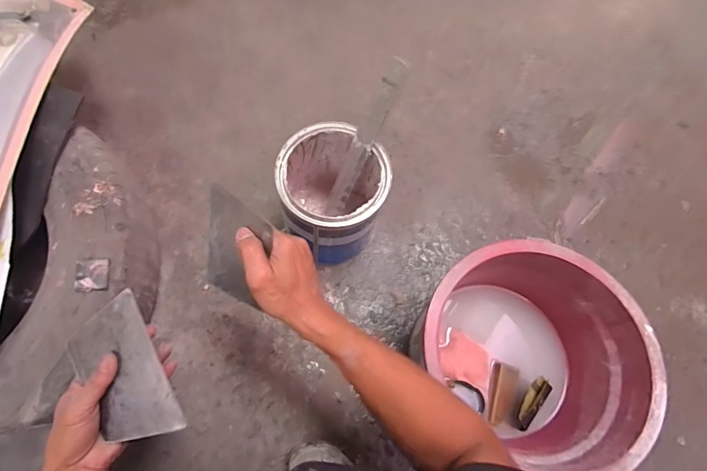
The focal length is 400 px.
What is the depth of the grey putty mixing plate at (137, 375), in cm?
41.2
